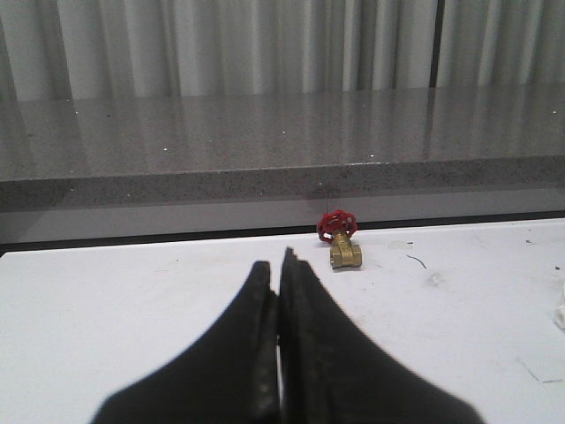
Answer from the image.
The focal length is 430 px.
distance from camera to the point at (x=23, y=309)?
a: 94.6 centimeters b: 201.2 centimeters c: 427.8 centimeters d: 44.5 centimeters
d: 44.5 centimeters
Next: depth of the point at (x=69, y=177) minus depth of the point at (x=399, y=359).
a: 9.6 centimeters b: 17.5 centimeters
b: 17.5 centimeters
Tell me how far it is between the point at (x=48, y=100) and the point at (x=69, y=177).
a: 69.8 centimeters b: 35.4 centimeters
a: 69.8 centimeters
How much extra depth does the point at (x=48, y=100) have over the point at (x=466, y=254)?
a: 37.5 centimeters b: 59.2 centimeters
b: 59.2 centimeters
I'd like the distance from the camera to the point at (x=71, y=101).
a: 109.9 centimeters b: 69.9 centimeters c: 44.5 centimeters
a: 109.9 centimeters
Please estimate how far the point at (x=272, y=372) lies from the point at (x=23, y=309).
a: 127.8 centimeters b: 76.9 centimeters c: 46.3 centimeters
c: 46.3 centimeters
What depth would a depth sensor at the camera report for the point at (x=272, y=372)?
a: 7.4 centimeters b: 27.0 centimeters c: 51.5 centimeters d: 14.1 centimeters
a: 7.4 centimeters
